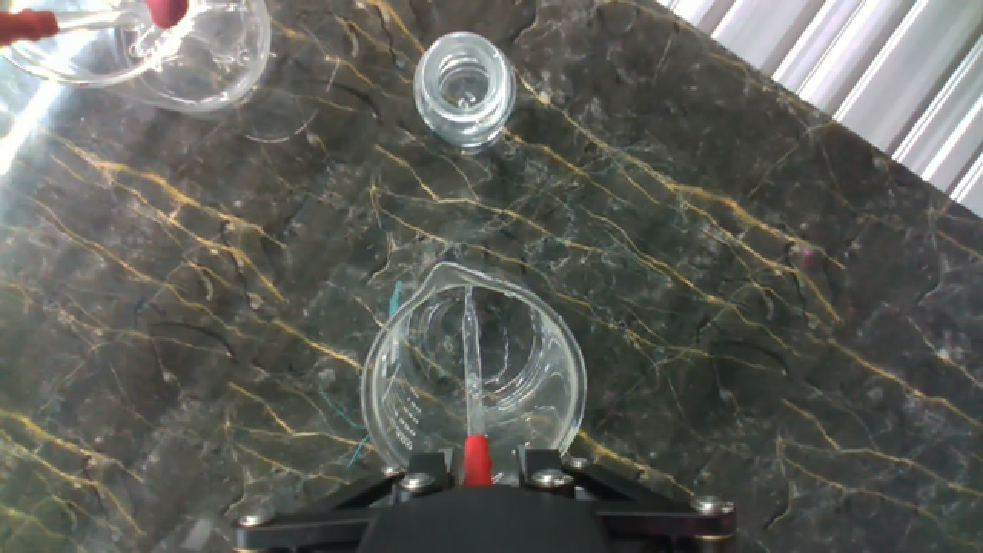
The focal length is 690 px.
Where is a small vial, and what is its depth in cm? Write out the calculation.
Location: (455, 60)
Opposite edges: (428, 126), (501, 53)
Size in the image = √((501 - 428)² + (126 - 53)²) = 103 px
Physical size ≈ 4.5 cm
Distance = focal length × physical size / size in the image = 690 × 4.5 / 103 = 30.1 cm
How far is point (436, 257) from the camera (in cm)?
36.7
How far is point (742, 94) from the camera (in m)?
0.363
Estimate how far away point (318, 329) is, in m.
0.368
